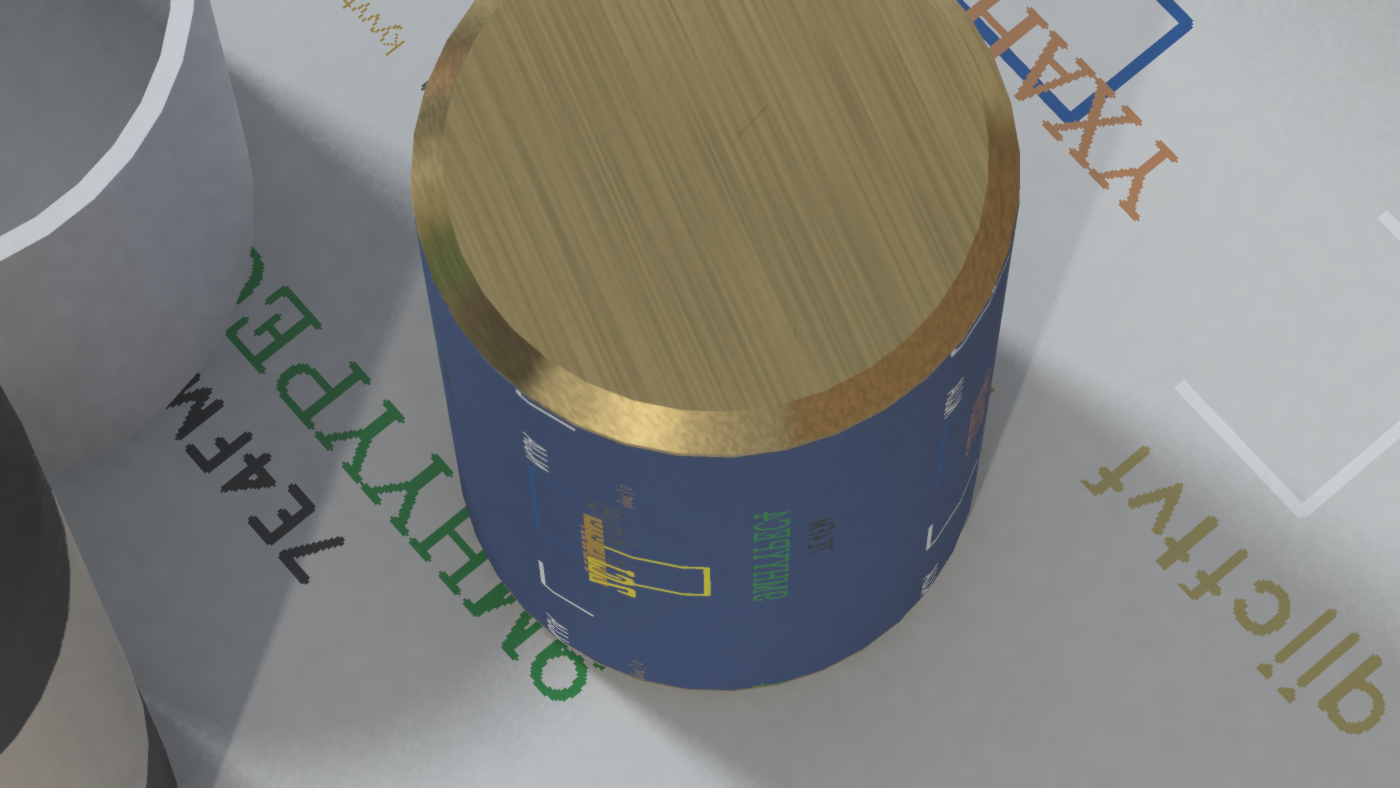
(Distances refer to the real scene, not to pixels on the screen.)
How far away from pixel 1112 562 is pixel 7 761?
7.33 inches

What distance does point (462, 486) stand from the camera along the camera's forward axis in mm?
645

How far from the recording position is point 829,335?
1.798 ft

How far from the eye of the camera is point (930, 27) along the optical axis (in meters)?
0.561

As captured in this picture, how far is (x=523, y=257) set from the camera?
55.2 cm

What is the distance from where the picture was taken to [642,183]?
55.5 cm

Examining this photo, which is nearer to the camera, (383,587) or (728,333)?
(728,333)

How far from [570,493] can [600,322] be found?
3.5 centimetres

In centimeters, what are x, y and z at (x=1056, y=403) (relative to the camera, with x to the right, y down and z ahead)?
(5.1, 0.1, 66.2)

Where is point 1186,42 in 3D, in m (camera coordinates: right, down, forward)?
(0.072, -0.052, 0.681)

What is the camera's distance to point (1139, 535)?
65.5 cm

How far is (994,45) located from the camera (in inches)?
26.80

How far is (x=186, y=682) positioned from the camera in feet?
2.128

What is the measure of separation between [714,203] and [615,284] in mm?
16

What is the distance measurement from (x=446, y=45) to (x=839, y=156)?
0.166 ft

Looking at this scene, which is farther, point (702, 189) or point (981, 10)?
point (981, 10)

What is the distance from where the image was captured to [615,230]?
1.814ft

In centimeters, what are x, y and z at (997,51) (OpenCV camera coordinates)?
(4.4, -5.1, 68.0)

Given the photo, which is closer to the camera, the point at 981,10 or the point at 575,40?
the point at 575,40

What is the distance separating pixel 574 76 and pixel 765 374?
0.045 meters

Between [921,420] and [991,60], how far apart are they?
4.5 cm
